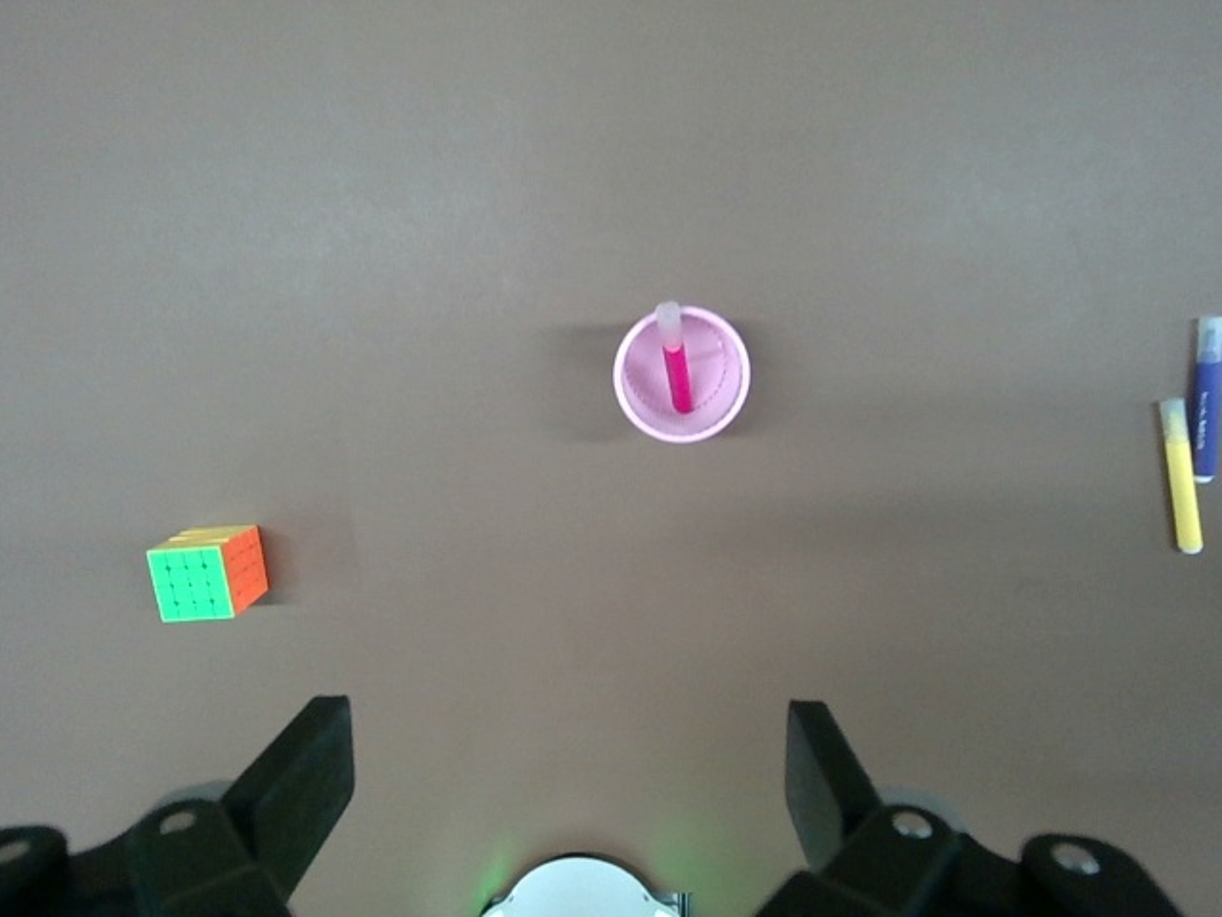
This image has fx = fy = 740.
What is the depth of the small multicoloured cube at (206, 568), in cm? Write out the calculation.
Real size ~ 7.6 cm
Opposite edges: (201, 527), (214, 618)
Size in the image = sqrt((214 - 201)**2 + (618 - 527)**2) = 92 px
Distance from the camera = focal length * real size / size in the image = 740 * 7.6 / 92 = 61.1 cm
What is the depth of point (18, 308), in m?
0.59
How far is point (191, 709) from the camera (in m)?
0.66
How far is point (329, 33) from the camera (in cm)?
53.9
